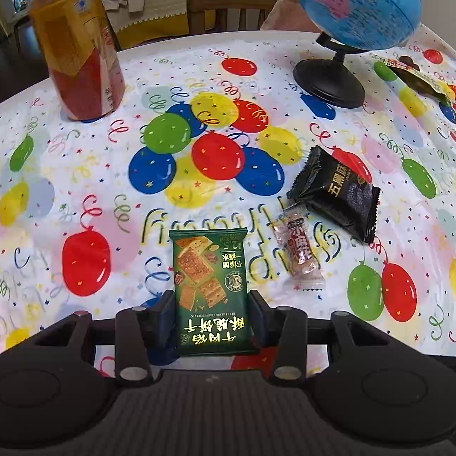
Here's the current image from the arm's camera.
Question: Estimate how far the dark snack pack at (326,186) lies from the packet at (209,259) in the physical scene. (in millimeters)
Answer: approx. 98 mm

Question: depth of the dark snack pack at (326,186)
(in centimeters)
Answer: approx. 17.4 cm

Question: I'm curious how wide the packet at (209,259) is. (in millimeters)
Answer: approx. 43 mm

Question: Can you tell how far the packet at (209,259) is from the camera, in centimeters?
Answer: approx. 16.3 cm

